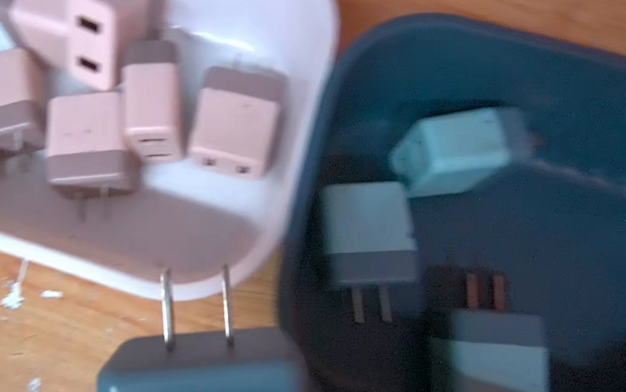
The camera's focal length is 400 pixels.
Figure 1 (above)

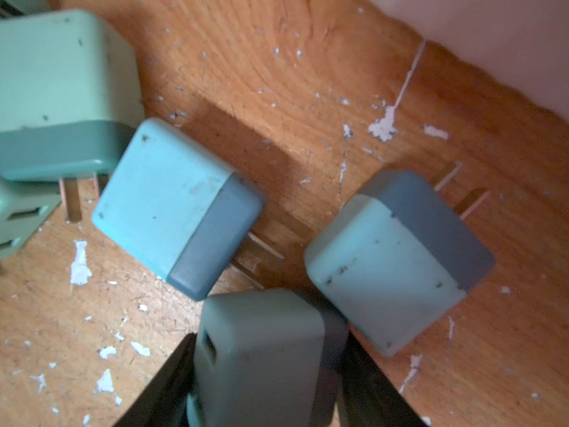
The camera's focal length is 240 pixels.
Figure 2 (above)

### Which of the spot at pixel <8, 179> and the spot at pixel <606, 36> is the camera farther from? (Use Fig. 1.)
The farther one is the spot at pixel <606, 36>.

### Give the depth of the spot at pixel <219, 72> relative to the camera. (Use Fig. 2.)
Close to 3.7 in.

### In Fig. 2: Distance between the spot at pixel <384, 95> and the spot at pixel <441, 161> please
It comes to 1.3 in.

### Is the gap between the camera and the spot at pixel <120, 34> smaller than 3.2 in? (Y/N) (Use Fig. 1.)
N

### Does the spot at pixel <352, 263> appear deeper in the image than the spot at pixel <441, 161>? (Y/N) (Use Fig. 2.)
N

